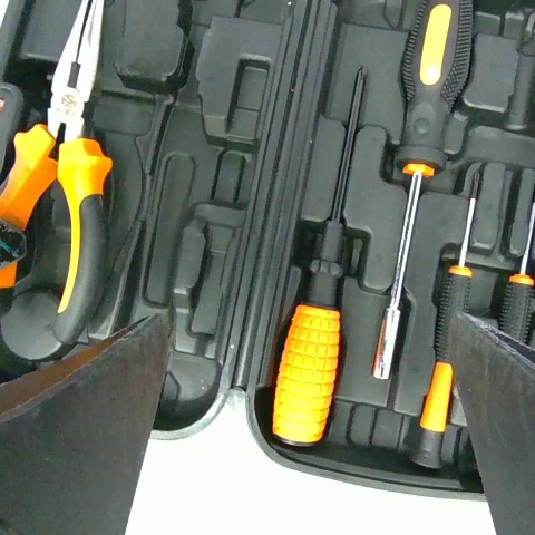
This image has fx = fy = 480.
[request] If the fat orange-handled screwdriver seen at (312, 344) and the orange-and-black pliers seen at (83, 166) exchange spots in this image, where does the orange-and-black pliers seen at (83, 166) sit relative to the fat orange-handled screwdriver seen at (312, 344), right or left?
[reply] right
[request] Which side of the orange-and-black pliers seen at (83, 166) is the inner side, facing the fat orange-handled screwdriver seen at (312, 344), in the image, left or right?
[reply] right
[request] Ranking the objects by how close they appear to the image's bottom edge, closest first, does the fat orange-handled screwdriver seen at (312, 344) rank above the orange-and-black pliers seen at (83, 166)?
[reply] yes
